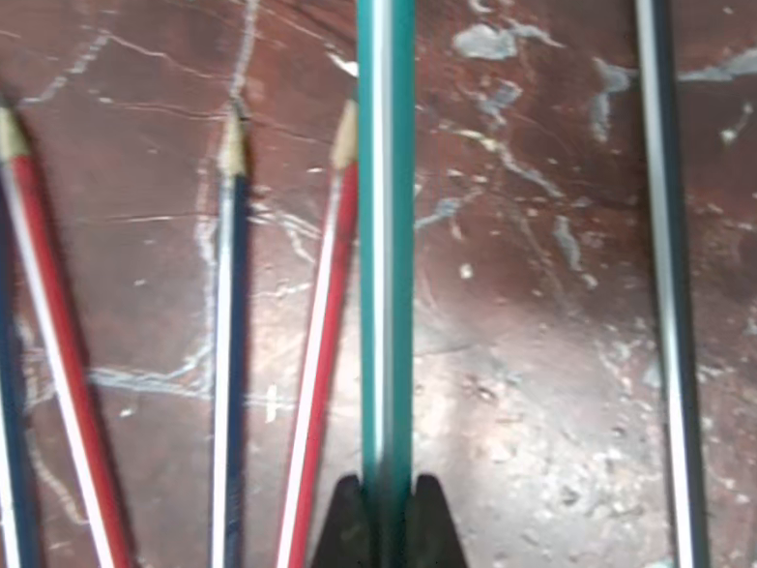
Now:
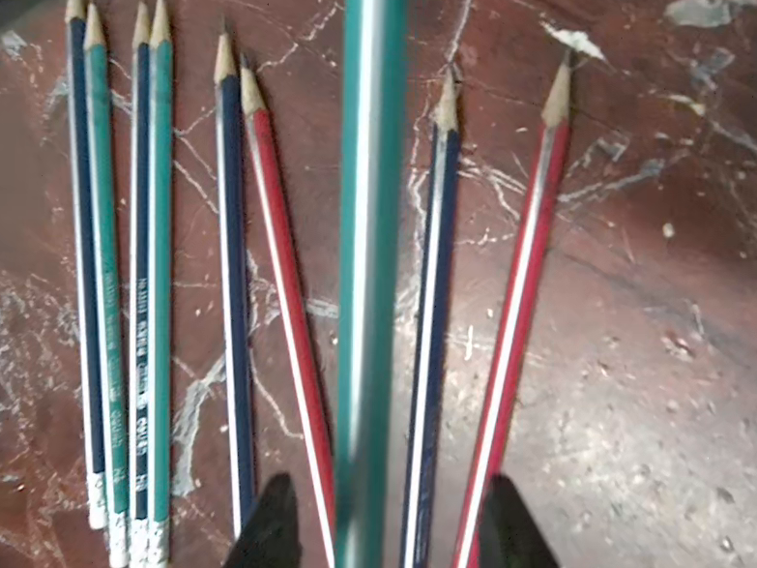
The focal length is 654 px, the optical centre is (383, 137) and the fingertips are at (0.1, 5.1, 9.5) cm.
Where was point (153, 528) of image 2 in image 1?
out of view
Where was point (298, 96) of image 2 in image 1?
[67, 137]
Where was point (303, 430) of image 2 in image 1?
[91, 516]
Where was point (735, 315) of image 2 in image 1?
[532, 355]
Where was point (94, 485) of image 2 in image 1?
out of view
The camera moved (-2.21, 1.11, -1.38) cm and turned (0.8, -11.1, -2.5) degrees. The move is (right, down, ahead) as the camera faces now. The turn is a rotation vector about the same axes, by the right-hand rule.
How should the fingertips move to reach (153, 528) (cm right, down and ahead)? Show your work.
Match in image 1: out of view, so can't triangulate
Depth ≈ 22.2 cm
Right of the camera ≈ -7.8 cm
Down from the camera ≈ 12.4 cm
From the fingertips = (right, down, depth) - fingertips = (-7.8, 12.4, 22.2) - (0.1, 5.1, 9.5) = (-7.9, 7.3, 12.7) cm
Would closing now pinch that exact spot? no
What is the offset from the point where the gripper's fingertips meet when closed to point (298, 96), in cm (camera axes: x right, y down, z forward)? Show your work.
Match in image 1: (67, 137)
Lens distortion: small
Corrected for the turn = (67, 137) rotated by (-0.8, 11.1, 2.5) degrees = (212, 136)
Shift in x = 212 - 298 = -86 px
Pixels from centre = 212 - 383 = -171 px
Depth = (focal length * move right - pixels from centre * move ahead) / shift = (654 * (-2.21) - (-171) * (-1.38)) / (-86) = (-1445.34 - 235.98) / (-86) = -1681.32 / (-86) = 19.6 cm
Right of the camera = (x - centre x) * depth / focal length = (298 - 383) * 19.6 / 654 = -2.5 cm
Down from the camera = (y - centre y) * depth / focal length = (96 - 137) * 19.6 / 654 = -1.2 cm
From the fingertips = (right, down, depth) - fingertips = (-2.5, -1.2, 19.6) - (0.1, 5.1, 9.5) = (-2.6, -6.3, 10.1) cm
Would closing now pinch that exact spot? no
